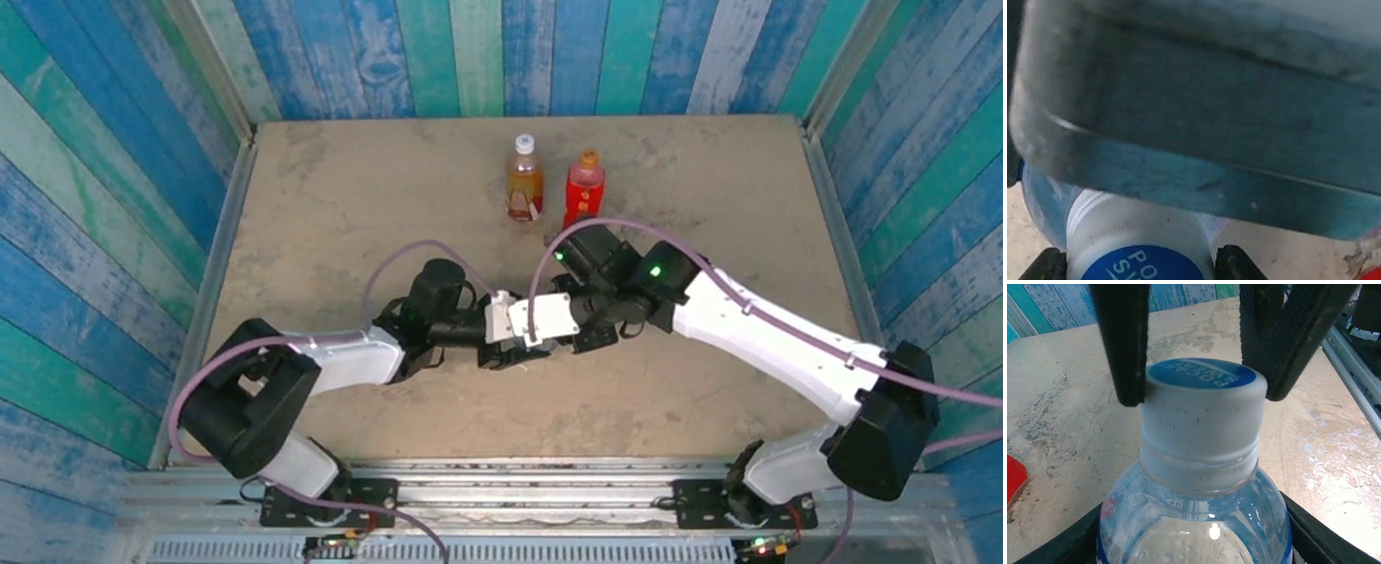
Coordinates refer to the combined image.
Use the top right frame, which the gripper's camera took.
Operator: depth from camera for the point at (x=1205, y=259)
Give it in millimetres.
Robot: Approx. 97 millimetres
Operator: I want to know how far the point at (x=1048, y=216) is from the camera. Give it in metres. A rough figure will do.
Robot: Approx. 0.13 metres
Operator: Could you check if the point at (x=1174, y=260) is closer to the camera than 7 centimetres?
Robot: No
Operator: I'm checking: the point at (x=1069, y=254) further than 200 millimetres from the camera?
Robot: No
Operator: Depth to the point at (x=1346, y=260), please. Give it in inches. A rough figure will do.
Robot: Approx. 14 inches
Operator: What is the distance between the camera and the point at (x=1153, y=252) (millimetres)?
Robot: Approx. 92 millimetres
